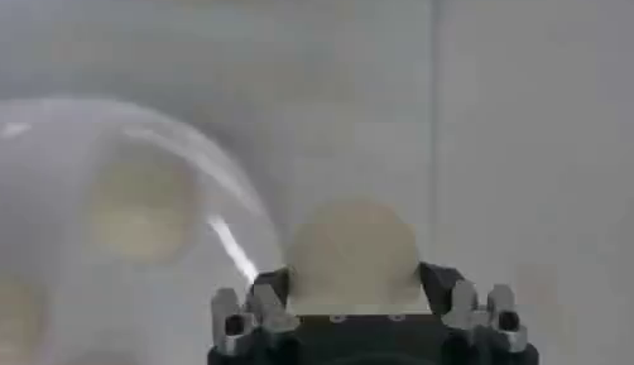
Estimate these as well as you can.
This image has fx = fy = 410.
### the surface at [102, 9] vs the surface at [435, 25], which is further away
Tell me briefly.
The surface at [435, 25], by depth.

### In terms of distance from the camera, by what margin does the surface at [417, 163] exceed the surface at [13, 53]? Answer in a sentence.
The surface at [417, 163] sits 144 mm further back.

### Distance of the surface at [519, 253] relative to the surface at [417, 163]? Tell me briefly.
Close to 157 mm.

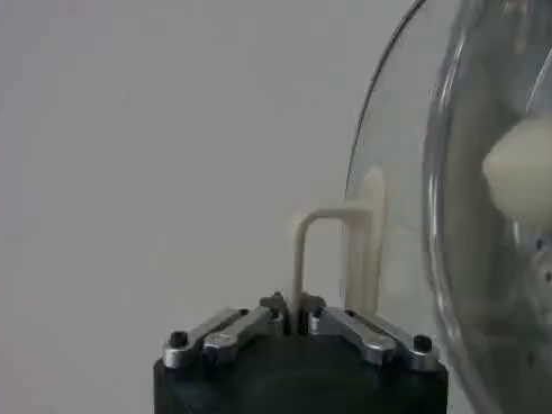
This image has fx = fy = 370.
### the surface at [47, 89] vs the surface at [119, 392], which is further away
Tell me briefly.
The surface at [119, 392], by depth.

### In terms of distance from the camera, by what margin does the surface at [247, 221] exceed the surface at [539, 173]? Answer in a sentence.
The surface at [247, 221] sits 281 mm further back.

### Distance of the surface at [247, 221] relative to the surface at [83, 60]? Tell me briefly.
Close to 289 mm.

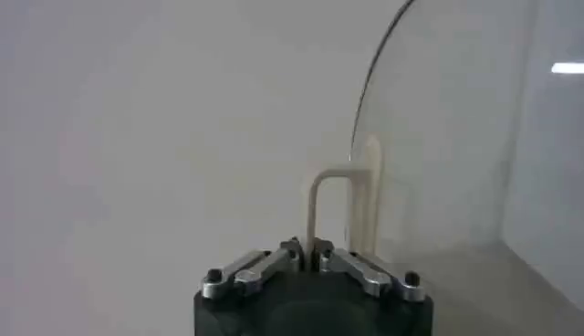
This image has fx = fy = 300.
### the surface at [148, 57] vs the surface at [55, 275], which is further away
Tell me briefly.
The surface at [55, 275], by depth.

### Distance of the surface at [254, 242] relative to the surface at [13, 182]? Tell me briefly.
Close to 550 mm.

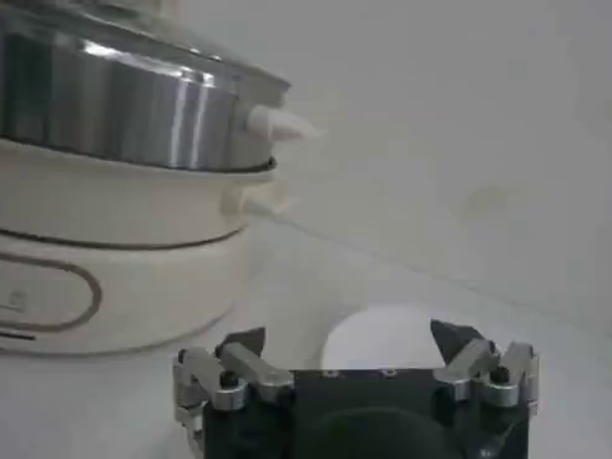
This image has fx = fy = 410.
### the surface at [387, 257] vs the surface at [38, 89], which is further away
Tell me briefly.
The surface at [387, 257], by depth.

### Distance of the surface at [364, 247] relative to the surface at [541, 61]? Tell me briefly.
Close to 365 mm.

